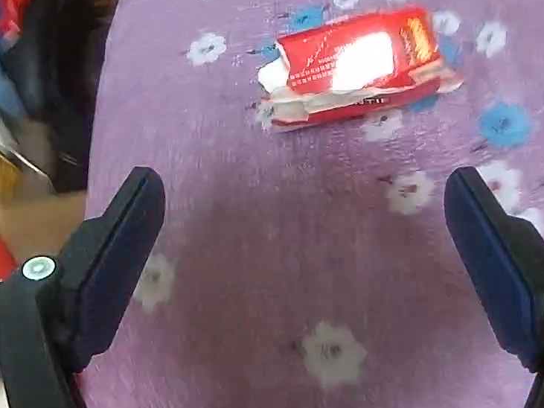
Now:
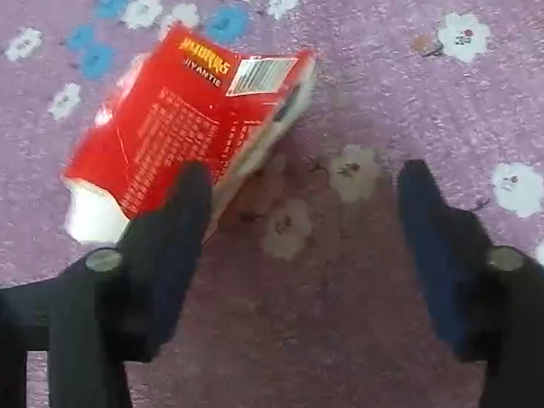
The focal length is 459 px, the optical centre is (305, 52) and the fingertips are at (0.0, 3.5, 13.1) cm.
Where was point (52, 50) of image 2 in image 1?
[244, 58]
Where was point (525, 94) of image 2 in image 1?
out of view
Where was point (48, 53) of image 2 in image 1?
[239, 60]
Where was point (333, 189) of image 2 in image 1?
out of view
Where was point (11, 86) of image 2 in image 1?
[201, 90]
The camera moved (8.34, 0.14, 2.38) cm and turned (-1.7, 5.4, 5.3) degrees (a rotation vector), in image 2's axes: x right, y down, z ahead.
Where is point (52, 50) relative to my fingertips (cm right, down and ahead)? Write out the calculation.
Match in image 1: (244, 58)
Lens distortion: too large to triangulate
Depth ≈ 22.9 cm
Right of the camera ≈ -14.2 cm
Down from the camera ≈ -0.1 cm
From the fingertips = (right, down, depth) - fingertips = (-14.2, -0.1, 22.9) - (0.0, 3.5, 13.1) = (-14.2, -3.6, 9.8) cm
Would the fingertips close on that exact spot? no
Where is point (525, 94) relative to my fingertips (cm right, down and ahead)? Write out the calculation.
Match in image 1: out of view, so can't triangulate
Depth ≈ 15.8 cm
Right of the camera ≈ 8.2 cm
Down from the camera ≈ 1.6 cm
From the fingertips = (right, down, depth) - fingertips = (8.2, 1.6, 15.8) - (0.0, 3.5, 13.1) = (8.2, -1.9, 2.7) cm
Would the fingertips close on that exact spot? no
